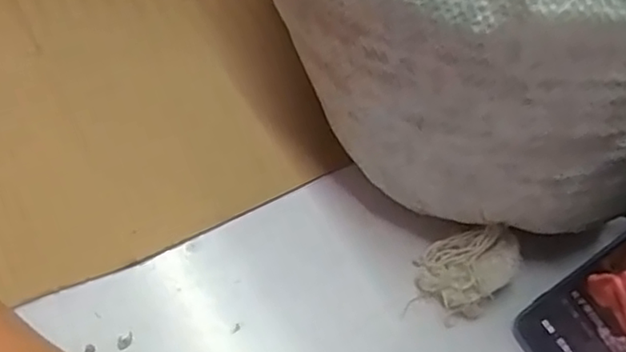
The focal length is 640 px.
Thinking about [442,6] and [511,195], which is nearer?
[442,6]

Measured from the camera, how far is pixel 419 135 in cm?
24.4

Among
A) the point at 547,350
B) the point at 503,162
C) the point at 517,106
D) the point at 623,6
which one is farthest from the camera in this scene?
the point at 547,350

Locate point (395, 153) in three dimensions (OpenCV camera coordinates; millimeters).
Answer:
(34, -9, 260)

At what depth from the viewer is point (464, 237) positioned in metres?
0.297

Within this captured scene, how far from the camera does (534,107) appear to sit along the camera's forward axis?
219 mm

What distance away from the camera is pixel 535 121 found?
0.733 ft

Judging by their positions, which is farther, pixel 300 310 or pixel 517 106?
pixel 300 310

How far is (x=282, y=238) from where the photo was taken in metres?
0.306

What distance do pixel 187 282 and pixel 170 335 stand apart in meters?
0.025

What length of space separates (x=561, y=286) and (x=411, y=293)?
67mm

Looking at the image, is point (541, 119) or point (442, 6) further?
point (541, 119)

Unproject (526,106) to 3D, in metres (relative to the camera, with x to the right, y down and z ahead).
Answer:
(0.073, -0.024, 0.218)

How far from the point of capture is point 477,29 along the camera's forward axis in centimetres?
19.7

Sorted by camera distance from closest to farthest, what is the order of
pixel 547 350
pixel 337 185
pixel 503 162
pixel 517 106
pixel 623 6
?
pixel 623 6 < pixel 517 106 < pixel 503 162 < pixel 547 350 < pixel 337 185

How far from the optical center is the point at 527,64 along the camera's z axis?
0.203 m

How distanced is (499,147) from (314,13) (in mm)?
86

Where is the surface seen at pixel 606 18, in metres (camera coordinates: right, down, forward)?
(0.086, -0.046, 0.186)

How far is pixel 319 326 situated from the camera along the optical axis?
0.942ft

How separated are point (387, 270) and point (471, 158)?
8.2 cm

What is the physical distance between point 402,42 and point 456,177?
2.68 inches

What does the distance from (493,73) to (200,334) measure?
16.7 centimetres

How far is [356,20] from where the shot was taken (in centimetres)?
22.1
